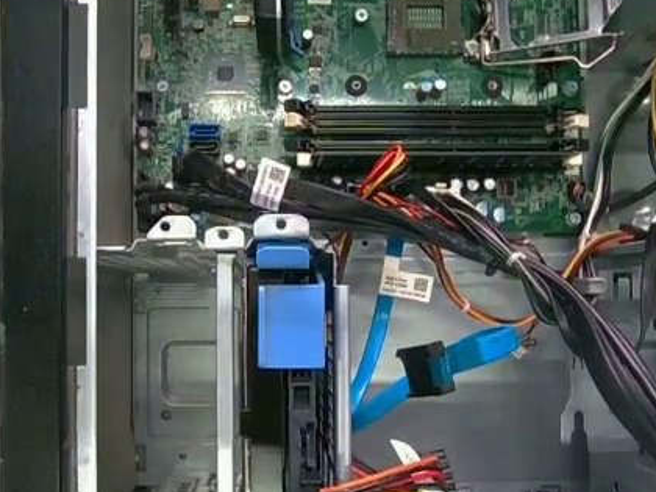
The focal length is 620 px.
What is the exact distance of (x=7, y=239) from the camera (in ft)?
0.558

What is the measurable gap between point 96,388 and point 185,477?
16.6 cm

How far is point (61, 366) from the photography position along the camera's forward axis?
0.171m

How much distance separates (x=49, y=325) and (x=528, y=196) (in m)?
0.265

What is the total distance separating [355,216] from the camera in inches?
10.67

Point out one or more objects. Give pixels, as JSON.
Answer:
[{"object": "light-blue cable", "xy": [374, 356]}]

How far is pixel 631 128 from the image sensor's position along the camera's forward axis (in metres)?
0.365

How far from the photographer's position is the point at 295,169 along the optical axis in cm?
33.8

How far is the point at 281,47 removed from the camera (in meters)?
0.342

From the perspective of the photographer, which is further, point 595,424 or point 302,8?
point 302,8

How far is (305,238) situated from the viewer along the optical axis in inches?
7.65

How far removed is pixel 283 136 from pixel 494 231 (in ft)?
0.409

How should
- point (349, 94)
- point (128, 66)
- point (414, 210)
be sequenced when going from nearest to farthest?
point (414, 210) → point (128, 66) → point (349, 94)

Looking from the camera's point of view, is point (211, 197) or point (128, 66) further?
point (128, 66)

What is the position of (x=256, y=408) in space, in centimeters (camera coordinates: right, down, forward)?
(-2.3, 5.2, 19.4)

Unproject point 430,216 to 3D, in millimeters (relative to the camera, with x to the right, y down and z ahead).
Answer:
(46, -13, 290)

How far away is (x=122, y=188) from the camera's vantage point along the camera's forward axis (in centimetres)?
29.9

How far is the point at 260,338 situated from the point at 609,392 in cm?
13.7
